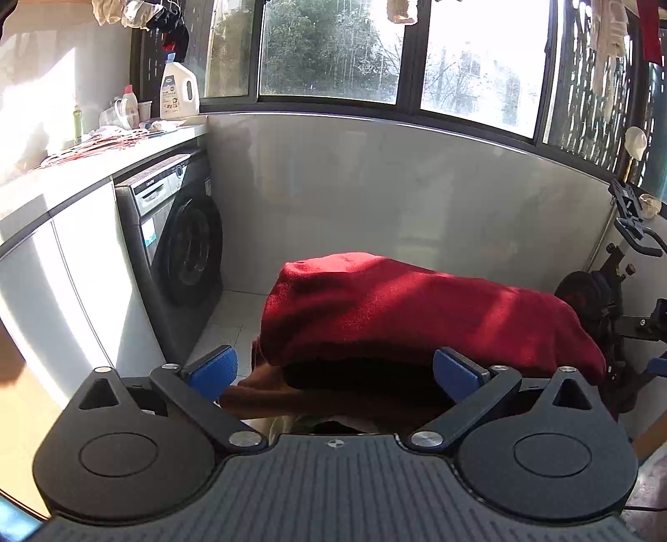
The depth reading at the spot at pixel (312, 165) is 54.7 inches.
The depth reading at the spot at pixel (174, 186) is 42.0 inches.
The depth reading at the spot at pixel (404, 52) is 46.8 inches.
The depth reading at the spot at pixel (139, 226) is 34.2 inches.
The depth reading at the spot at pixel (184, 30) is 37.3 inches.
